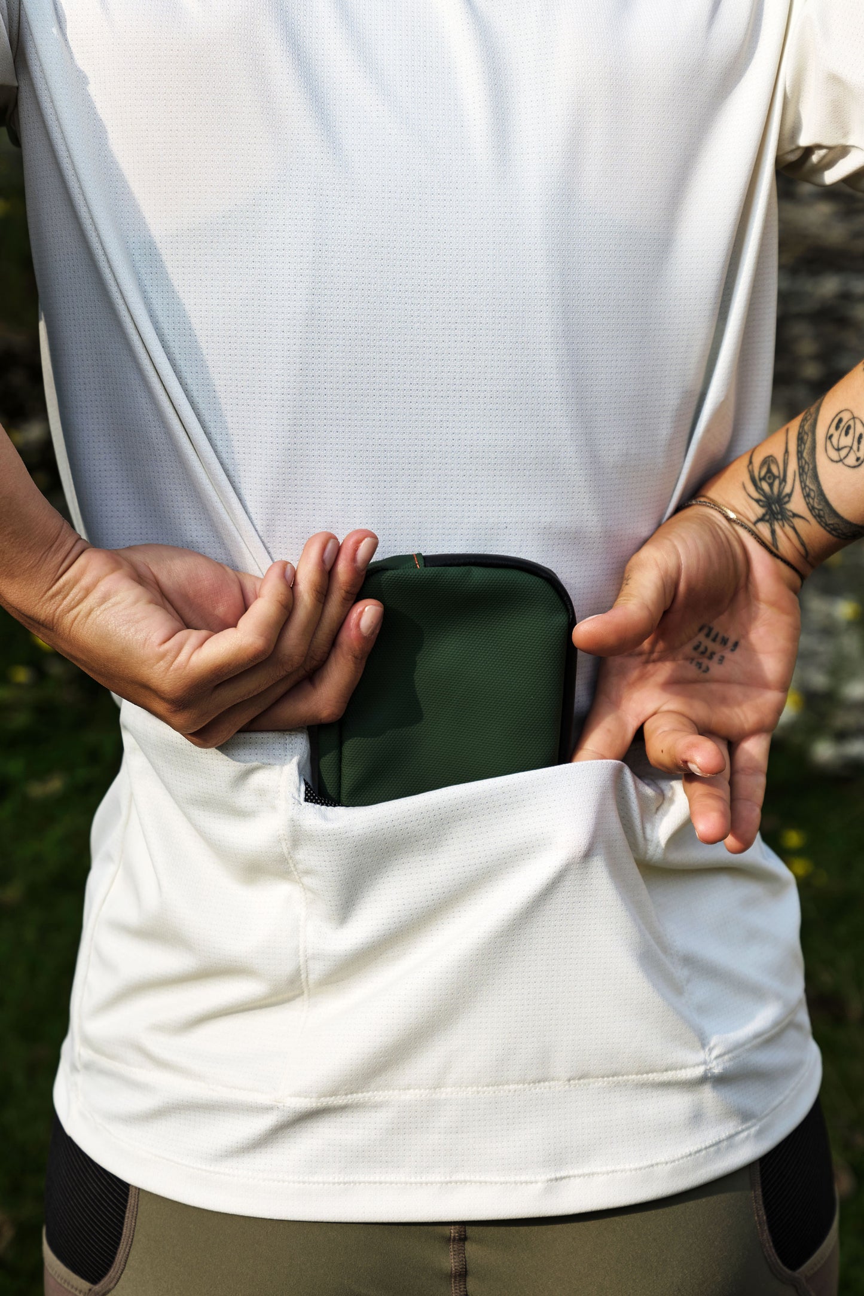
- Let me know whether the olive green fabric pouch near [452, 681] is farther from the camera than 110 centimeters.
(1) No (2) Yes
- (1)
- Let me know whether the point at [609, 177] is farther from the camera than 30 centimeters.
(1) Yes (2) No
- (1)
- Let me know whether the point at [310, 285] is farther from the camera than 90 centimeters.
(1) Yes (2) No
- (2)
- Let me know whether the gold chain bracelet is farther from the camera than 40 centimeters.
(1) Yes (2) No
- (1)
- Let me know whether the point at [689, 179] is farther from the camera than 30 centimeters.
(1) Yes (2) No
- (1)
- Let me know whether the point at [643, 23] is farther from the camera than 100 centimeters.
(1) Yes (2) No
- (2)
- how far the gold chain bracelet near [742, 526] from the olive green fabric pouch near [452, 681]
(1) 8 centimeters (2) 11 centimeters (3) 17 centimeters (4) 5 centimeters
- (3)
